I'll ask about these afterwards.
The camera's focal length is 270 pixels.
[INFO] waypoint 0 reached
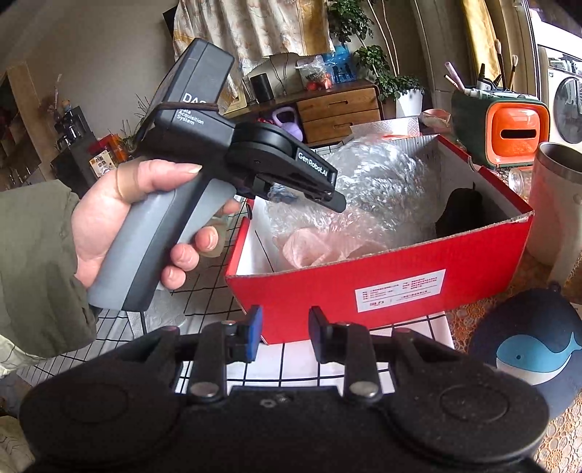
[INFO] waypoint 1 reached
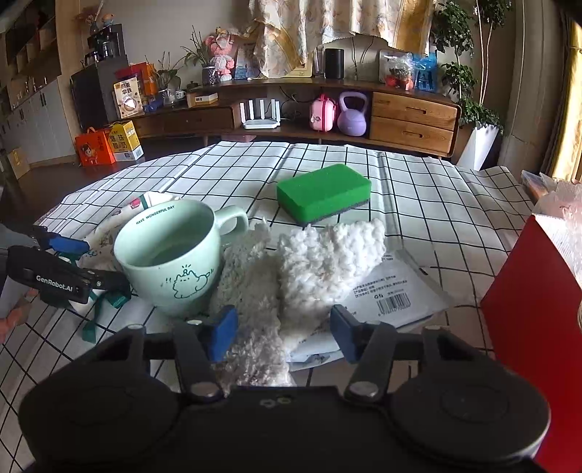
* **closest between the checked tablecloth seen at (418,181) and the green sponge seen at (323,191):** green sponge
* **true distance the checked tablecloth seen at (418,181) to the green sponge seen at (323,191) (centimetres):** 18.3
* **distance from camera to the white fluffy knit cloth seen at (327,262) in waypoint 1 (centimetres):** 15.6
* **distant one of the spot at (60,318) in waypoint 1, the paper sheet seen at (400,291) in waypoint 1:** spot at (60,318) in waypoint 1
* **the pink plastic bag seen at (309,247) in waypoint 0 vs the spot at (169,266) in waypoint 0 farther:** pink plastic bag seen at (309,247) in waypoint 0
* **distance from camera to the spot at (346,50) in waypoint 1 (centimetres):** 132.4
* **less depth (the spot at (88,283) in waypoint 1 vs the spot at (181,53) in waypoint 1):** spot at (88,283) in waypoint 1
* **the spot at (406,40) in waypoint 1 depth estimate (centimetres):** 108.6
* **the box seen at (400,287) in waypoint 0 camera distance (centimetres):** 19.7
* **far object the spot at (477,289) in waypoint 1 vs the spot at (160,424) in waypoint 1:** spot at (477,289) in waypoint 1
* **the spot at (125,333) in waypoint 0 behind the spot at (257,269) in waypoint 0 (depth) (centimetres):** 7.1
